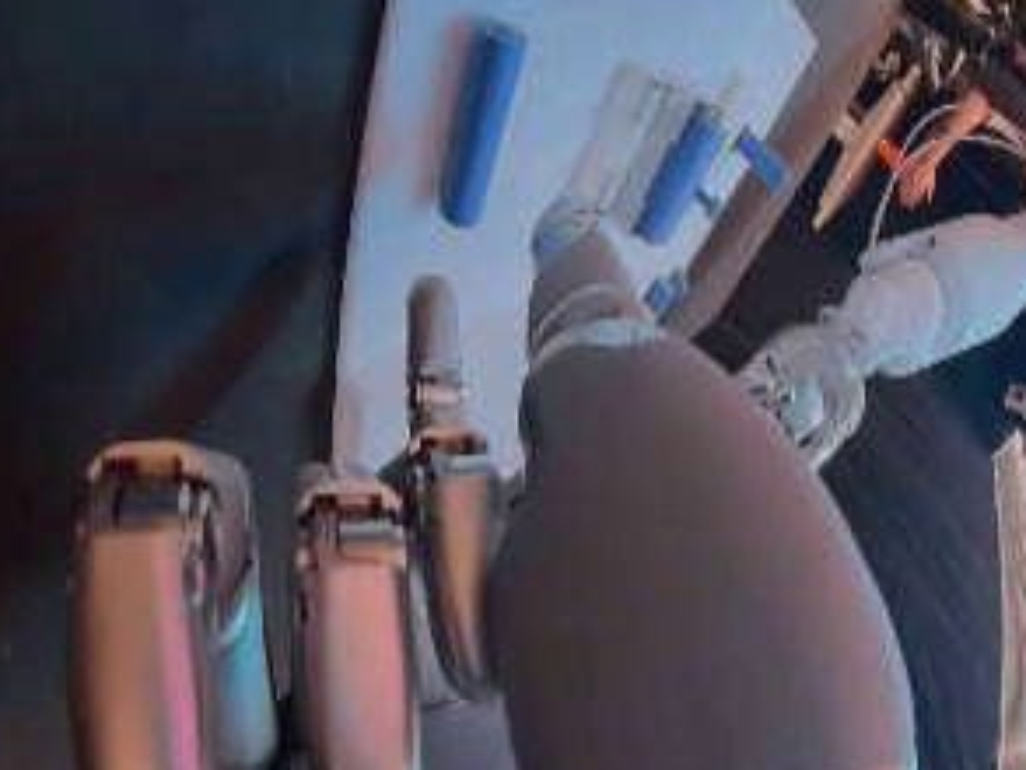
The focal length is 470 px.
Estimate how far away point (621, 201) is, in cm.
21.6
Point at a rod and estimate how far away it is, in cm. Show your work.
Pixel: (484, 120)
Endpoints: (455, 221), (501, 27)
Size in the image = sqrt((501 - 455)^2 + (221 - 27)^2) = 199 px
True size: about 4.9 cm
Depth = focal length * true size / size in the image = 470 * 4.9 / 199 = 11.6 cm
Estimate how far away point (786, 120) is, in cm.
38.4
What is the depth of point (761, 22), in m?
0.223
